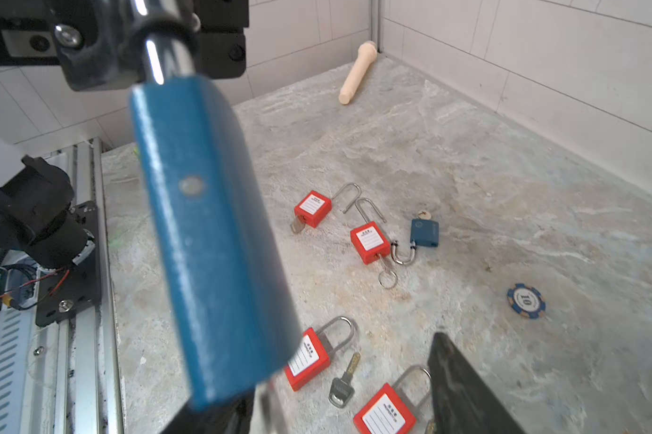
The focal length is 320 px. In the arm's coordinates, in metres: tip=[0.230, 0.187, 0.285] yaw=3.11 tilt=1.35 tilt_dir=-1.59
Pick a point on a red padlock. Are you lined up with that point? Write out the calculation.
Red padlock: pixel (311, 359)
Spot straight below the gripper: below the image
Error right in the image ≈ -0.034 m
Error up in the image ≈ 0.102 m
Image right, in the arm's axes = (cos(yaw), sin(yaw)) = (cos(3.11), sin(3.11)) = (-1.000, 0.032)
Image up, in the arm's axes = (-sin(yaw), cos(yaw)) = (-0.032, -1.000)
Move = error right × image right + error up × image up = -0.034 × (-1.000, 0.032) + 0.102 × (-0.032, -1.000) = (0.031, -0.103) m
New position = tip + move = (0.230, 0.187) + (0.031, -0.103) = (0.261, 0.084) m
Length of the move = √(0.031² + (-0.103)²) = 0.108 m
Lined up (within 0.02 m)? 0.108 ≥ 0.02, so no
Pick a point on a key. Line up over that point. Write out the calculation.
Key: pixel (339, 393)
Spot straight below the gripper: below the image
Error right in the image ≈ -0.005 m
Error up in the image ≈ 0.079 m
Image right, in the arm's axes = (cos(yaw), sin(yaw)) = (cos(3.11), sin(3.11)) = (-1.000, 0.032)
Image up, in the arm's axes = (-sin(yaw), cos(yaw)) = (-0.032, -1.000)
Move = error right × image right + error up × image up = -0.005 × (-1.000, 0.032) + 0.079 × (-0.032, -1.000) = (0.002, -0.079) m
New position = tip + move = (0.230, 0.187) + (0.002, -0.079) = (0.232, 0.108) m
Length of the move = √(0.002² + (-0.079)²) = 0.079 m
Lined up to begin with (within 0.02 m)? 0.079 ≥ 0.02, so no
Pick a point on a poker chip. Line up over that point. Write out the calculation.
Poker chip: pixel (525, 299)
Spot straight below the gripper: below the image
Error right in the image ≈ 0.217 m
Error up in the image ≈ 0.162 m
Image right, in the arm's axes = (cos(yaw), sin(yaw)) = (cos(3.11), sin(3.11)) = (-1.000, 0.032)
Image up, in the arm's axes = (-sin(yaw), cos(yaw)) = (-0.032, -1.000)
Move = error right × image right + error up × image up = 0.217 × (-1.000, 0.032) + 0.162 × (-0.032, -1.000) = (-0.222, -0.155) m
New position = tip + move = (0.230, 0.187) + (-0.222, -0.155) = (0.008, 0.032) m
Length of the move = √((-0.222)² + (-0.155)²) = 0.271 m
Lined up to begin with (within 0.02 m)? 0.271 ≥ 0.02, so no
